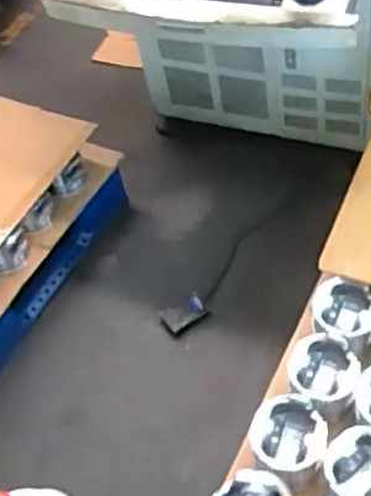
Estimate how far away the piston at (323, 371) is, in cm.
110.8
